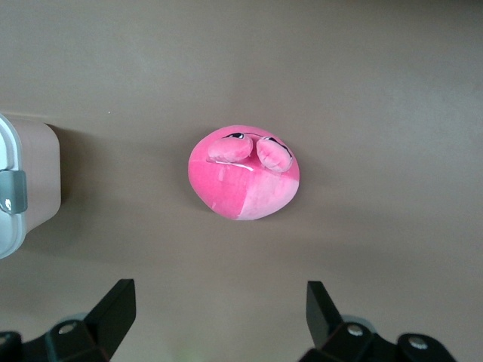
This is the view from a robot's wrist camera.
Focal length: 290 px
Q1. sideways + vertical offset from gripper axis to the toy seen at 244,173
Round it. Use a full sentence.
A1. It's 1 cm to the right and 4 cm up in the gripper's frame.

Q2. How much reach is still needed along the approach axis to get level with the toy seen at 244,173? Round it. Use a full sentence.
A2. In the gripper's forward direction, the gap from the tips to the toy seen at 244,173 measures 27 cm.

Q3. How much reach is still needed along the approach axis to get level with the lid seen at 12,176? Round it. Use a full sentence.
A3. In the gripper's forward direction, the gap from the tips to the lid seen at 12,176 measures 25 cm.

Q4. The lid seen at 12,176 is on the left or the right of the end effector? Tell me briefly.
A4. The lid seen at 12,176 lies to the gripper's left.

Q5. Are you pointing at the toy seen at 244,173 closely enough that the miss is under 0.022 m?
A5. No

